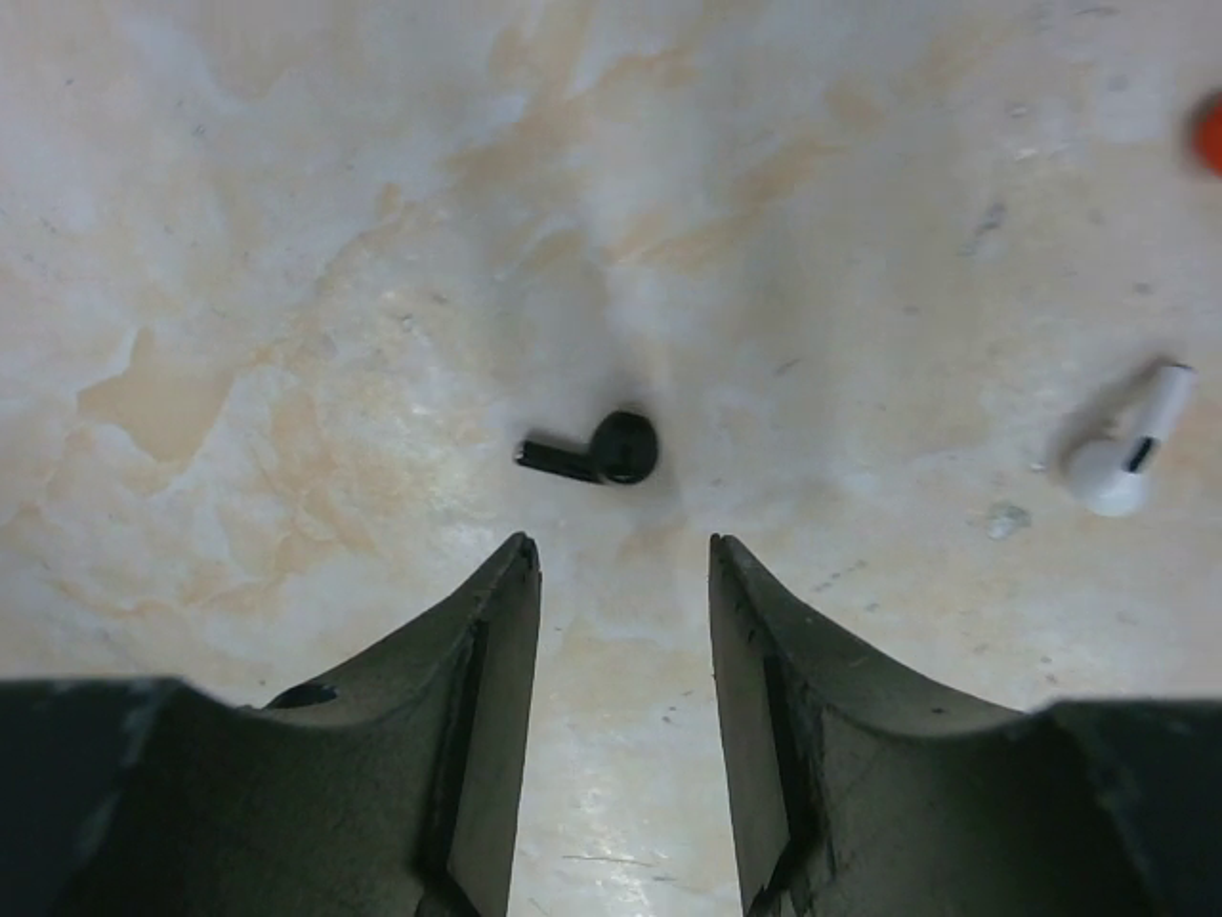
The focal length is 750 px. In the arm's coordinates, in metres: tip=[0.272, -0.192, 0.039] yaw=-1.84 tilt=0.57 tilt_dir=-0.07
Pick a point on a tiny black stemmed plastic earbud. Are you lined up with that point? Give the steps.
Tiny black stemmed plastic earbud: pixel (596, 453)
Where the gripper would land: (641, 504)
Error right in the image ≈ -0.009 m
Error up in the image ≈ 0.013 m
Image right, in the arm's axes = (cos(yaw), sin(yaw)) = (cos(-1.84), sin(-1.84)) = (-0.266, -0.964)
Image up, in the arm's axes = (-sin(yaw), cos(yaw)) = (0.964, -0.266)
Move = error right × image right + error up × image up = -0.009 × (-0.266, -0.964) + 0.013 × (0.964, -0.266) = (0.015, 0.005) m
Target = tip + move = (0.272, -0.192) + (0.015, 0.005) = (0.287, -0.187) m
Distance to move = √(0.015² + 0.005²) = 0.016 m
Lined up (within 0.02 m)? 0.016 < 0.02, so yes
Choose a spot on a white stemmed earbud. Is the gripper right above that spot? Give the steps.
White stemmed earbud: pixel (1123, 455)
Where the gripper would land: (641, 504)
Error right in the image ≈ 0.099 m
Error up in the image ≈ 0.018 m
Image right, in the arm's axes = (cos(yaw), sin(yaw)) = (cos(-1.84), sin(-1.84)) = (-0.266, -0.964)
Image up, in the arm's axes = (-sin(yaw), cos(yaw)) = (0.964, -0.266)
Move = error right × image right + error up × image up = 0.099 × (-0.266, -0.964) + 0.018 × (0.964, -0.266) = (-0.009, -0.100) m
Target = tip + move = (0.272, -0.192) + (-0.009, -0.100) = (0.263, -0.292) m
Distance to move = √((-0.009)² + (-0.100)²) = 0.100 m
Lined up (within 0.02 m)? 0.100 ≥ 0.02, so no
